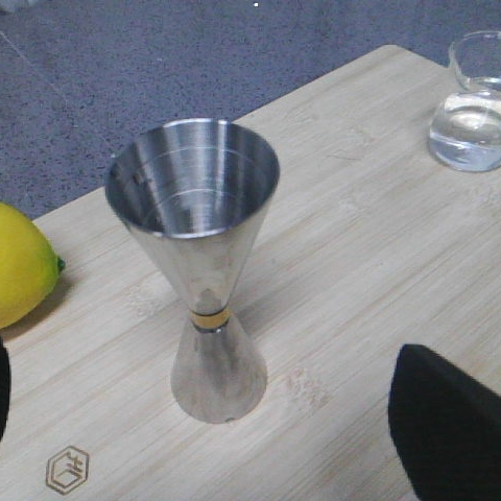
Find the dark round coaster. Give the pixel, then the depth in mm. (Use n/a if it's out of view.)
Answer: n/a
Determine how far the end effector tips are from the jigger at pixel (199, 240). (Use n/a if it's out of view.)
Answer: Approx. 31 mm
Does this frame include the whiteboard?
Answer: No
